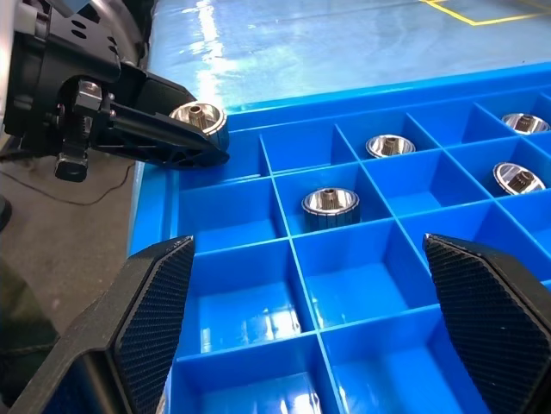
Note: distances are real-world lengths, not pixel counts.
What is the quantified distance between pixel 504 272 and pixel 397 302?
0.106 metres

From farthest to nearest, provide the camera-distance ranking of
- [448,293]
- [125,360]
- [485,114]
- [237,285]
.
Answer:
1. [485,114]
2. [237,285]
3. [448,293]
4. [125,360]

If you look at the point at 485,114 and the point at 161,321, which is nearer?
the point at 161,321

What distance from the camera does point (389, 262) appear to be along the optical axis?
18.2 cm

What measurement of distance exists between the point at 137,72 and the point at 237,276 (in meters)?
0.125

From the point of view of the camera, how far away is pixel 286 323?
0.170 meters

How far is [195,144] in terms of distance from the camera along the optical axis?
180 millimetres

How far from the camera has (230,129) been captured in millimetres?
219

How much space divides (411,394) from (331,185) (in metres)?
0.113

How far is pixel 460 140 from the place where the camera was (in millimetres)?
245

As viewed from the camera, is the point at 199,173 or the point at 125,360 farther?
the point at 199,173

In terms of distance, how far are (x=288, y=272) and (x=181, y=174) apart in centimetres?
8.6

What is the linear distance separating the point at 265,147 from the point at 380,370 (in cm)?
14.5

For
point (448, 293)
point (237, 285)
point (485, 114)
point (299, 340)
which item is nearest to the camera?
point (448, 293)

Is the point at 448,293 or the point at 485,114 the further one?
the point at 485,114

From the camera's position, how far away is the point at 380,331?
134 mm

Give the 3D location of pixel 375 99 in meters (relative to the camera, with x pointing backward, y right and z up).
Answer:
(-0.220, 0.069, 0.070)

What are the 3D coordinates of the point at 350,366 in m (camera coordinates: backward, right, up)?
(-0.149, 0.036, -0.070)

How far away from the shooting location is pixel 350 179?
0.665 feet

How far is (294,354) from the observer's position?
13.4 cm

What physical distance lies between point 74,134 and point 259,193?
0.321 ft

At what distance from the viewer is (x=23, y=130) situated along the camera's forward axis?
14.4cm

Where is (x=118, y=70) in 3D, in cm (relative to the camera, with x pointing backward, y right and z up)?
(-14.8, -6.6, 6.0)
